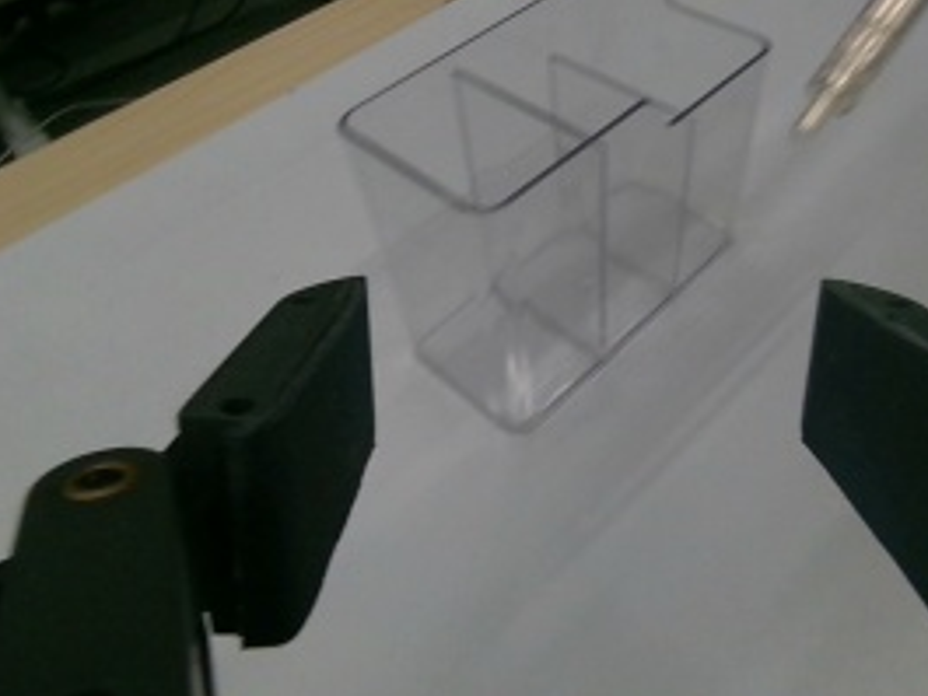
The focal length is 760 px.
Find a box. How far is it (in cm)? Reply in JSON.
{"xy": [555, 236], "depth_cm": 20.5}
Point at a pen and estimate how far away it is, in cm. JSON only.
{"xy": [884, 12], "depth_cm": 16.2}
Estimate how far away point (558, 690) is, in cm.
20.7
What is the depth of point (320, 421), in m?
0.084
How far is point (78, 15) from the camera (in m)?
1.796
